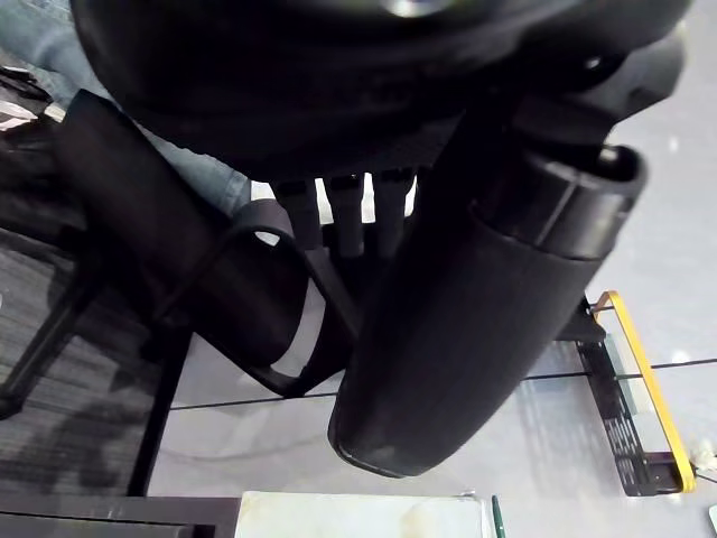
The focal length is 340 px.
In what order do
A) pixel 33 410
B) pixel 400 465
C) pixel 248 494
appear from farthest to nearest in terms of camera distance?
pixel 33 410, pixel 248 494, pixel 400 465

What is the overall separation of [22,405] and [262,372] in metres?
0.528

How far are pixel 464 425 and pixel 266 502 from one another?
0.697 ft

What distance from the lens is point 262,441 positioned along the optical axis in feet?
2.625

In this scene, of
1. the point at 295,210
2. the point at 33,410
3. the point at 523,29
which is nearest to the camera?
the point at 523,29

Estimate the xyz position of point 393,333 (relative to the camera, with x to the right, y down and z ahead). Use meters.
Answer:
(0.003, 0.009, 0.058)

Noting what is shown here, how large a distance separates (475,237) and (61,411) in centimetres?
102.2

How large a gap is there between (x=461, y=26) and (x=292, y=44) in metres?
0.020

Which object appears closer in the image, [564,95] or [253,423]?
[564,95]

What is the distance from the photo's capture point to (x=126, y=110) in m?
0.056

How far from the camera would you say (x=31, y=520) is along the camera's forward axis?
23.5 centimetres

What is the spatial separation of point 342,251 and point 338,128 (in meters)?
0.106

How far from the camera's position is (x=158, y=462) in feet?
2.789

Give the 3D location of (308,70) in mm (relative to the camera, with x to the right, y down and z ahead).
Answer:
(-9, -28, 45)

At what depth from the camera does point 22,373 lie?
27.03 inches

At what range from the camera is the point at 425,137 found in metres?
0.061

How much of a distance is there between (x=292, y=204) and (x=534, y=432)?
0.717 m

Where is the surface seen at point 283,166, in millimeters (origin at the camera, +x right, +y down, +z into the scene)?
(-19, -25, 72)

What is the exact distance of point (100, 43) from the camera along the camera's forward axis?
0.148 feet

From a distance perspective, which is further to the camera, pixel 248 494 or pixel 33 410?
pixel 33 410

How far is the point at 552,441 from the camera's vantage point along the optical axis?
2.149ft

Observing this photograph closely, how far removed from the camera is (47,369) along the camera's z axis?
28.77 inches

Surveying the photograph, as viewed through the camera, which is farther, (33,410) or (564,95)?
(33,410)
